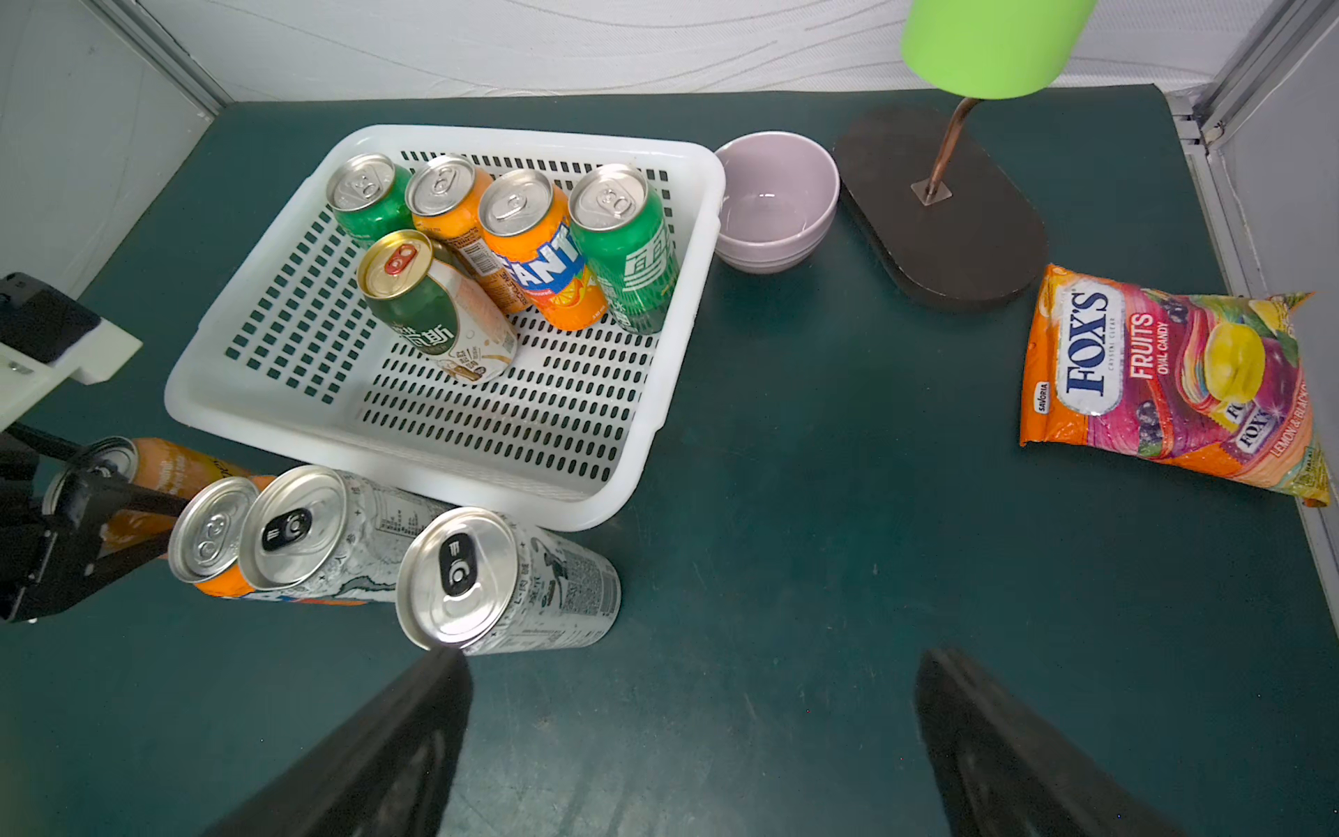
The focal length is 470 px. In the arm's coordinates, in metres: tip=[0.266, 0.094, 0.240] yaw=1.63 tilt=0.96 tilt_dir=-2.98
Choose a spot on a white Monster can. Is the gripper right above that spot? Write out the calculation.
White Monster can: at (504, 588)
Spot straight below the gripper: (734, 676)
Gap right in the picture ≈ -0.087 m
Gap up in the picture ≈ 0.029 m
Picture right, in the arm's axes = (cos(yaw), sin(yaw)) = (cos(1.63), sin(1.63)) = (-0.059, 0.998)
Picture up, in the arm's axes = (-sin(yaw), cos(yaw)) = (-0.998, -0.059)
Move = gap right · picture right + gap up · picture up = -0.087 · (-0.059, 0.998) + 0.029 · (-0.998, -0.059) = (-0.024, -0.089) m
Target = tip + move = (0.266, 0.094) + (-0.024, -0.089) = (0.242, 0.005) m
Distance to move = √((-0.024)² + (-0.089)²) = 0.092 m
Lined up (within 0.02 m)? 0.092 ≥ 0.02, so no
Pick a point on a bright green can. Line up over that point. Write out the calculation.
Bright green can: at (621, 234)
Spot straight below the gripper: (734, 676)
Gap right in the picture ≈ -0.058 m
Gap up in the picture ≈ 0.237 m
Picture right, in the arm's axes = (cos(yaw), sin(yaw)) = (cos(1.63), sin(1.63)) = (-0.059, 0.998)
Picture up, in the arm's axes = (-sin(yaw), cos(yaw)) = (-0.998, -0.059)
Move = gap right · picture right + gap up · picture up = -0.058 · (-0.059, 0.998) + 0.237 · (-0.998, -0.059) = (-0.233, -0.072) m
Target = tip + move = (0.266, 0.094) + (-0.233, -0.072) = (0.033, 0.022) m
Distance to move = √((-0.233)² + (-0.072)²) = 0.244 m
Lined up before the move (within 0.02 m)? 0.244 ≥ 0.02, so no
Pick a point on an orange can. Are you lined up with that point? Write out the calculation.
Orange can: at (523, 204)
Spot straight below the gripper: (734, 676)
Gap right in the picture ≈ -0.128 m
Gap up in the picture ≈ 0.265 m
Picture right, in the arm's axes = (cos(yaw), sin(yaw)) = (cos(1.63), sin(1.63)) = (-0.059, 0.998)
Picture up, in the arm's axes = (-sin(yaw), cos(yaw)) = (-0.998, -0.059)
Move = gap right · picture right + gap up · picture up = -0.128 · (-0.059, 0.998) + 0.265 · (-0.998, -0.059) = (-0.257, -0.143) m
Target = tip + move = (0.266, 0.094) + (-0.257, -0.143) = (0.009, -0.049) m
Distance to move = √((-0.257)² + (-0.143)²) = 0.294 m
Lined up (within 0.02 m)? 0.294 ≥ 0.02, so no
